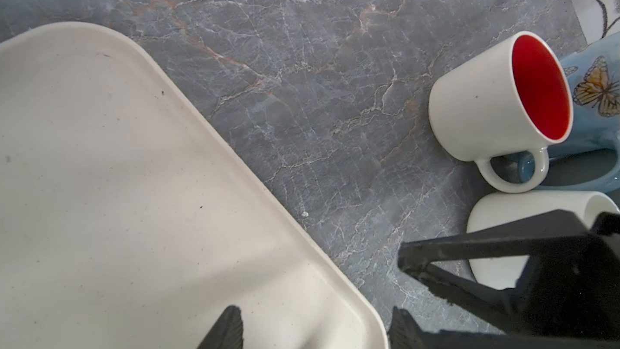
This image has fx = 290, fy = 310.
Input: If this photo were mirrored by mistake, on which side of the white mug located at [499, 102] would the blue handle appear, right or left?
(A) right (B) left
Output: B
Input: Using clock directions with 12 straight ahead, is the blue handle nearer 3 o'clock or 9 o'clock for someone in front of the camera facing it?
(A) 3 o'clock (B) 9 o'clock
Output: B
Input: If the photo were read like a map with north at the top, which of the white mug located at [499, 102] or the blue handle would be further south?
(A) the blue handle (B) the white mug
Output: A
